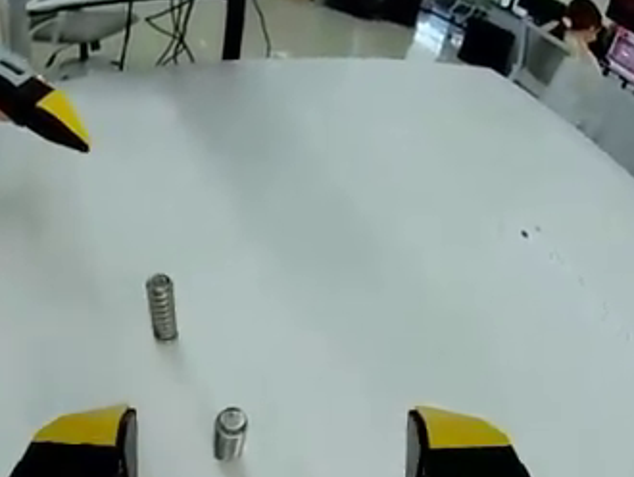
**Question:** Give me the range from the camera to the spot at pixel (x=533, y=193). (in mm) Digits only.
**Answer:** 547

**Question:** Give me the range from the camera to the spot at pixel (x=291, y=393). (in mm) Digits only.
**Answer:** 253

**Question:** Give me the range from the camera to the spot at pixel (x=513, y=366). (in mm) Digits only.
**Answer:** 309

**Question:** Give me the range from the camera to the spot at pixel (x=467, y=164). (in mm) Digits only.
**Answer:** 550

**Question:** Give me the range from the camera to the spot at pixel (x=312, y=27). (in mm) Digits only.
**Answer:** 3579

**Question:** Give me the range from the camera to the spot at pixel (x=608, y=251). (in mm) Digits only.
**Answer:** 496

